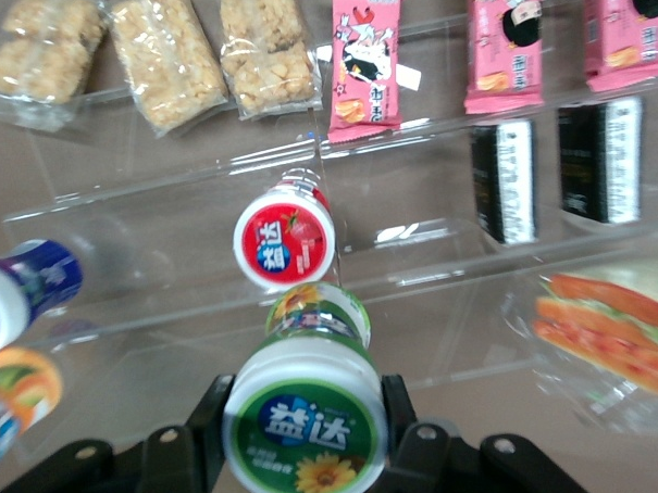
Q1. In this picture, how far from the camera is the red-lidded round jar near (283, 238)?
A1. About 22.6 centimeters.

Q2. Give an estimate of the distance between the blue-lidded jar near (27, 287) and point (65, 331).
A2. Looks like 6.0 centimeters.

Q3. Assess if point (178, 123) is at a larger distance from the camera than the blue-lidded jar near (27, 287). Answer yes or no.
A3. Yes.

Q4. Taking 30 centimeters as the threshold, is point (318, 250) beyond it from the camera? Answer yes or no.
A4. No.

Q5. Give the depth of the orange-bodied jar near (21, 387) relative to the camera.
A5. Roughly 23.7 centimeters from the viewpoint.

